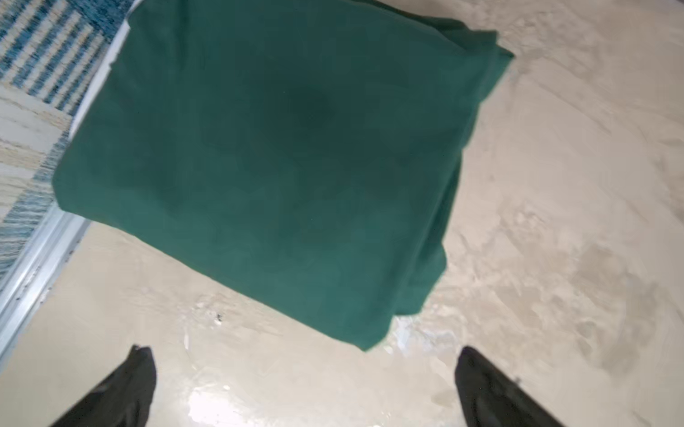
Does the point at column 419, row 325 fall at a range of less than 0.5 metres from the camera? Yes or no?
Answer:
Yes.
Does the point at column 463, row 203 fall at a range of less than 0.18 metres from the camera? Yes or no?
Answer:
No.
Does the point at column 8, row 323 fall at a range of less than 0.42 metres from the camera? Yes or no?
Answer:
Yes.
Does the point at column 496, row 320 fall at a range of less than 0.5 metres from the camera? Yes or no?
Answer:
Yes.
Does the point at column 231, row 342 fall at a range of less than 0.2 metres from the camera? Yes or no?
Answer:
No.
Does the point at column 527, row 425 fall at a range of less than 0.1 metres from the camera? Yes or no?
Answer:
Yes.
